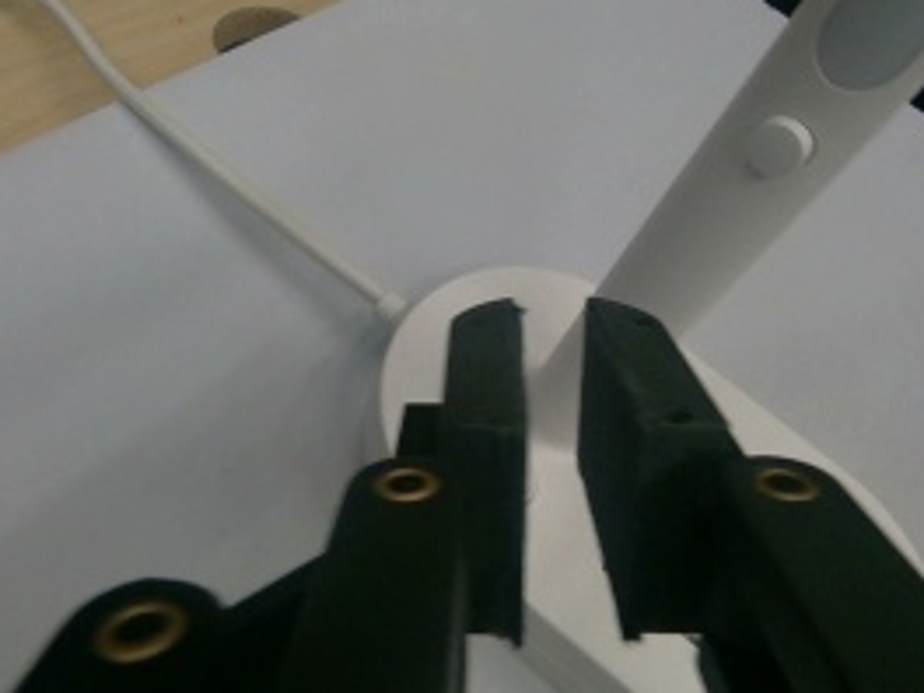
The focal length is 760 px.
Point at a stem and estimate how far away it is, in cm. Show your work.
Pixel: (792, 141)
Edge pixels: (786, 33), (882, 125)
Apparent size = √((882 − 786)² + (125 − 33)²) = 133 px
True size ≈ 2.0 cm
Distance = focal length × true size / apparent size = 760 × 2.0 / 133 = 11.4 cm
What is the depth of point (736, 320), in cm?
29.3
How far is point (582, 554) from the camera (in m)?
0.191
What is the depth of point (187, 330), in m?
0.227
